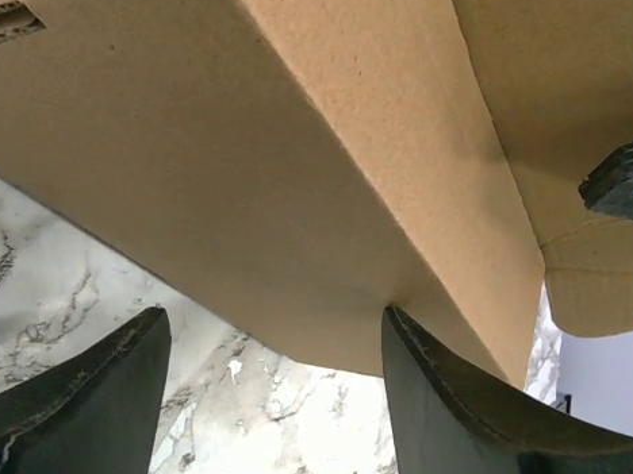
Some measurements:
Between the surface at [81, 241] and the surface at [114, 347], the lens is nearest to the surface at [114, 347].
The distance from the camera to the surface at [168, 3] is 2.8 in.
The straight-line distance between the surface at [76, 180] and the surface at [114, 347] is 1.6 in.
Between the surface at [76, 180] and the surface at [118, 436], the lens is nearest to the surface at [118, 436].
Of the surface at [437, 407] and the surface at [296, 196], the lower depth value goes to the surface at [437, 407].
The surface at [168, 3] and the surface at [81, 241] sit about 4.1 in from each other.
